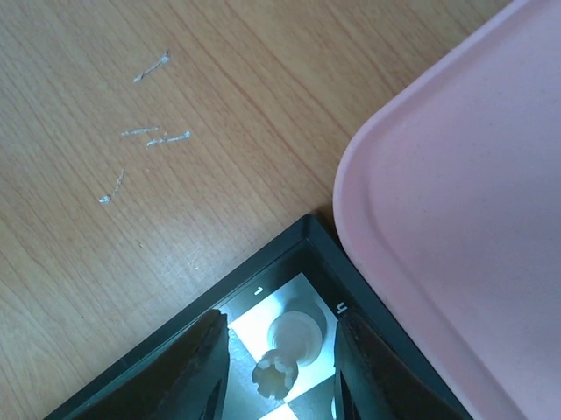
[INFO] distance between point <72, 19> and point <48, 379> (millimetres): 168
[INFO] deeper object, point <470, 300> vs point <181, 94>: point <181, 94>
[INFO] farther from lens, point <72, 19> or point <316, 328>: point <72, 19>
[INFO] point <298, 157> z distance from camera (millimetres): 126
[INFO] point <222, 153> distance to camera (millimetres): 134
